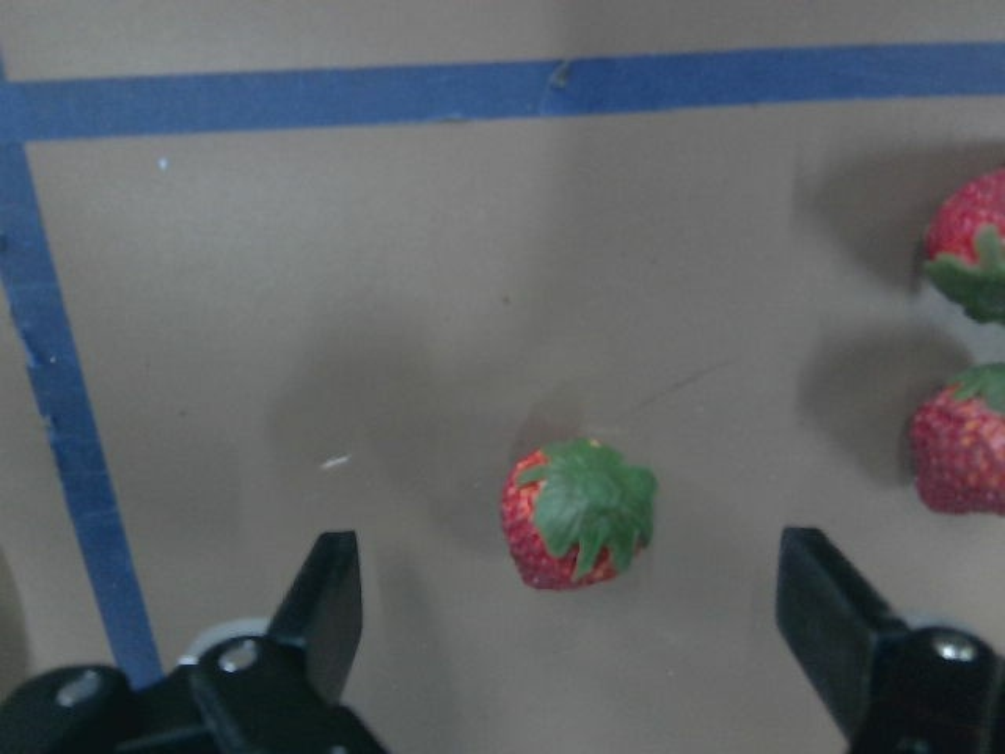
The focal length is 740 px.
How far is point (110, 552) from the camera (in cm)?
15.7
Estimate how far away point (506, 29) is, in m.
0.130
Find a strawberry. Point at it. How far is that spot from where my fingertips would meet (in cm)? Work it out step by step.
Where the fingertips would meet: at (567, 553), depth: about 15.9 cm
Strawberry: at (577, 506), depth: about 14.0 cm
Ahead = object depth - fingertip depth = 14.0 - 15.9 = -1.9 cm
Right of the fingertips: about 0.0 cm
Down from the fingertips: about -1.4 cm
Straight-line distance = sqrt(ahead^2 + right^2 + down^2) = sqrt((-1.9)^2 + 0.0^2 + (-1.4)^2) = 2.4 cm
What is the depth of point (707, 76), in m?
0.138
